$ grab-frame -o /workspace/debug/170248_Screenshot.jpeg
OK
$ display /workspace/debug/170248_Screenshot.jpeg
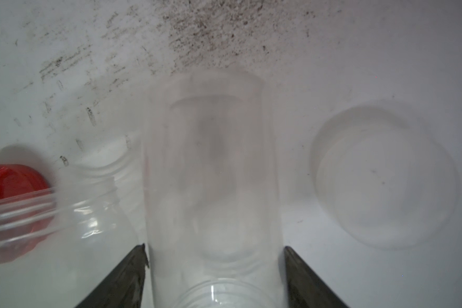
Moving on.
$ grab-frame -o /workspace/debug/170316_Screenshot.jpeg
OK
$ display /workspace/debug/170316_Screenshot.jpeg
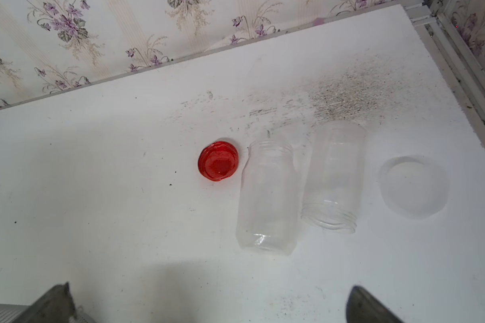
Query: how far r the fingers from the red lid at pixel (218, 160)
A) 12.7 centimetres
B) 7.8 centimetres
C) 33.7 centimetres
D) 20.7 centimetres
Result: C)
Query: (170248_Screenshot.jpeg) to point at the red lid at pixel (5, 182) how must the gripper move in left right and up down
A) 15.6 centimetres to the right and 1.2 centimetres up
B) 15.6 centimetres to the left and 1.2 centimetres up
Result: B)
